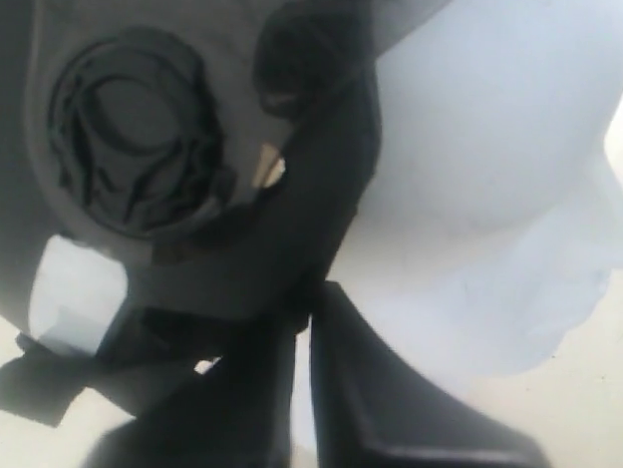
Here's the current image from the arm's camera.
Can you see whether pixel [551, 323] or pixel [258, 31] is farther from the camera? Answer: pixel [551, 323]
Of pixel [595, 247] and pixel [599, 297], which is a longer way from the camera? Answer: pixel [599, 297]
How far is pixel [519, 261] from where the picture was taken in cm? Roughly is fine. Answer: 15 centimetres
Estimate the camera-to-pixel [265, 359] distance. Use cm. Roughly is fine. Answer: 8 centimetres
